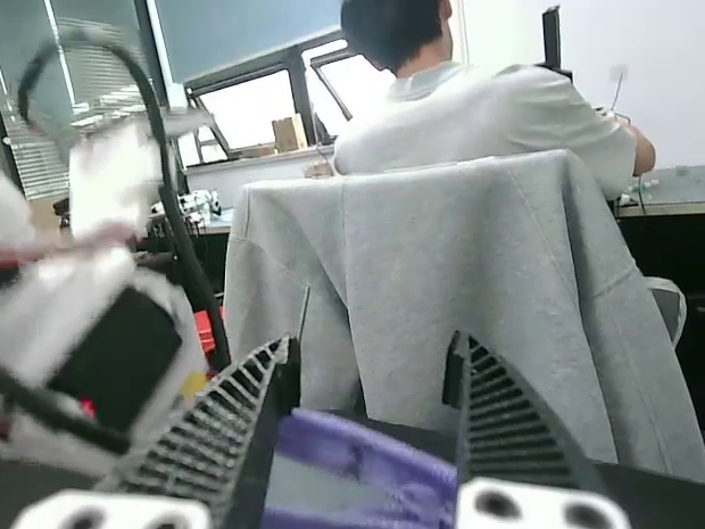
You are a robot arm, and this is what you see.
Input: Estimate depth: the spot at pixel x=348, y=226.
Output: 60.4 centimetres.
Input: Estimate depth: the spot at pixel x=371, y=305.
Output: 59.4 centimetres.
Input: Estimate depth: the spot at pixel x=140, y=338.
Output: 12.9 centimetres.
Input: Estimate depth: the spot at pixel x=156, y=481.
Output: 8.2 centimetres.
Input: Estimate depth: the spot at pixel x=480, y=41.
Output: 200.3 centimetres.
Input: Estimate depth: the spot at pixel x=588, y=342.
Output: 51.5 centimetres.
